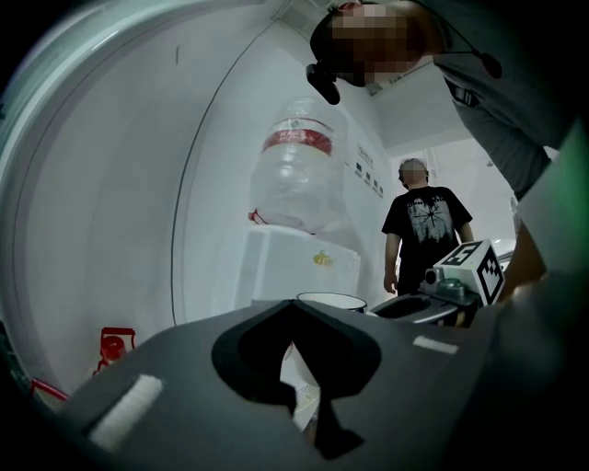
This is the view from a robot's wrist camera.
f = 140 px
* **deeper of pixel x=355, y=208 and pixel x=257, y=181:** pixel x=355, y=208
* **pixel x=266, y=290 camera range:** 0.188 meters
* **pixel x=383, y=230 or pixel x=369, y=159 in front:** pixel x=383, y=230
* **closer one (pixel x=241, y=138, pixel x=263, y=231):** pixel x=263, y=231
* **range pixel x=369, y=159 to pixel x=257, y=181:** 1.140 meters
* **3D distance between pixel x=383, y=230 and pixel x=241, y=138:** 0.963 meters
